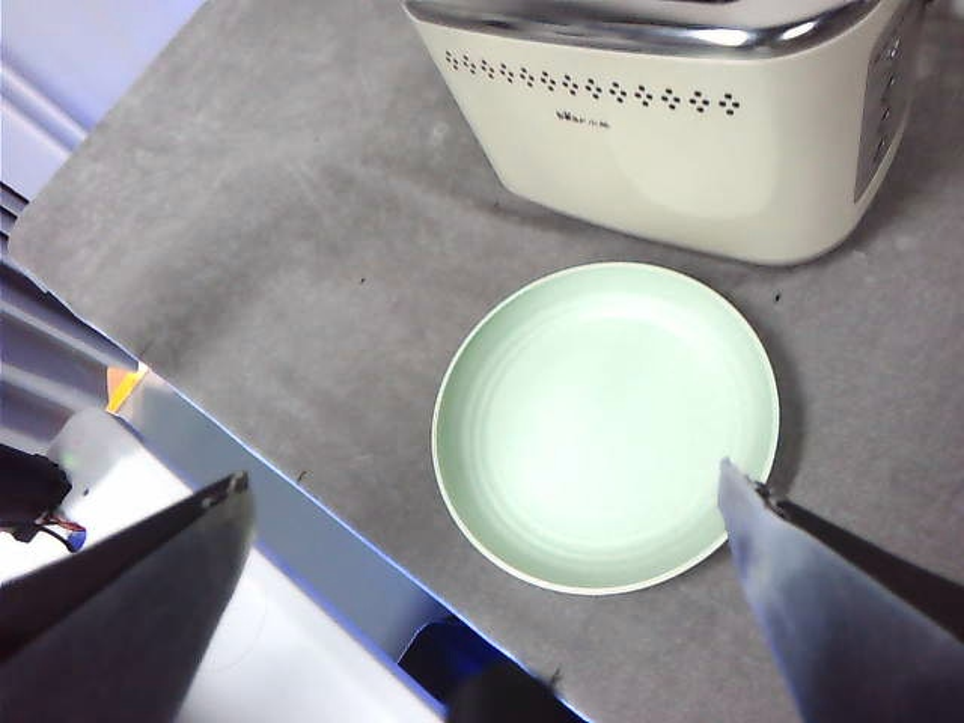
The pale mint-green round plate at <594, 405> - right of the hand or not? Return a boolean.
True
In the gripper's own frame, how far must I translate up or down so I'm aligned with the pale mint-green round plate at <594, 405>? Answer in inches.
4.0 in down
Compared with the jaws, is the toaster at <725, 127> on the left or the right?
Right
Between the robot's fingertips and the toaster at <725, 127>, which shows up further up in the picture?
The toaster at <725, 127>
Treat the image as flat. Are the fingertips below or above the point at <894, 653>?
Above
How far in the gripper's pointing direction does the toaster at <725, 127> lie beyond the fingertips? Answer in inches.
8.2 in
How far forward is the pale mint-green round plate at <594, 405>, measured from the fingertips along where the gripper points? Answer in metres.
0.258 m
